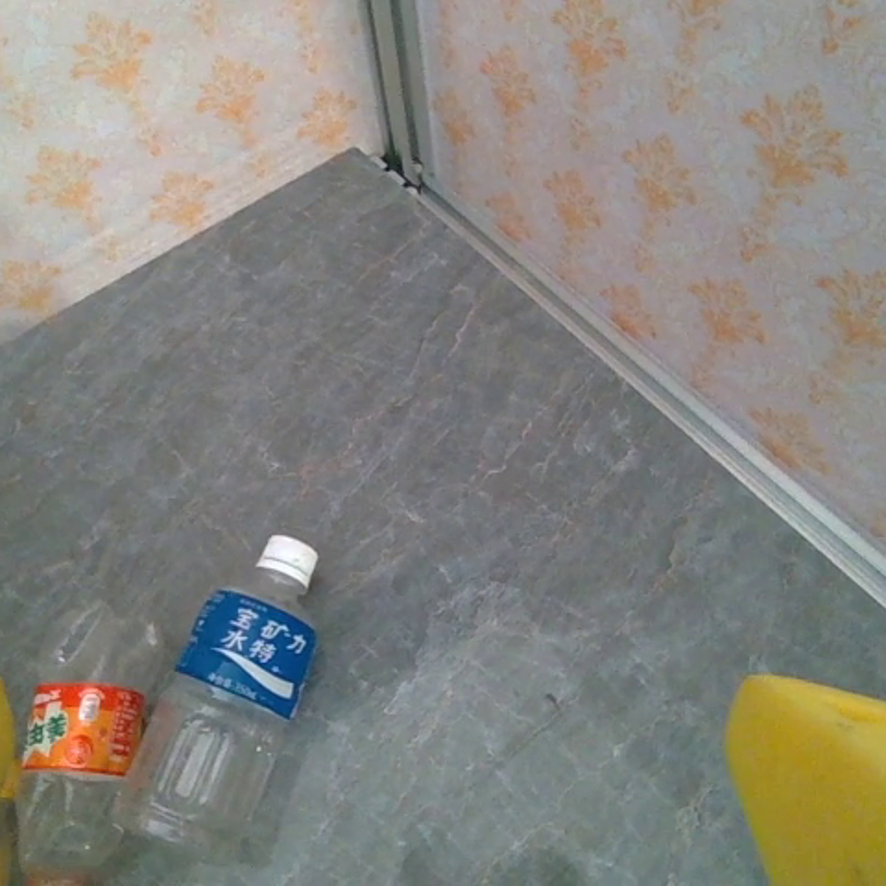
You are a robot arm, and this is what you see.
Along the gripper's pointing direction, how far is the fingertip plane from the blue label at 242,665?
Answer: around 20.1 centimeters
can u tell if the blue label at 242,665 is left or right of gripper
Answer: left
Should the hand be moved left or right to match up with the red-orange label at 80,730?
Answer: left
What is the depth gap between the gripper fingertips and the red-orange label at 80,730, along the approach direction only?
Answer: around 18.6 centimeters
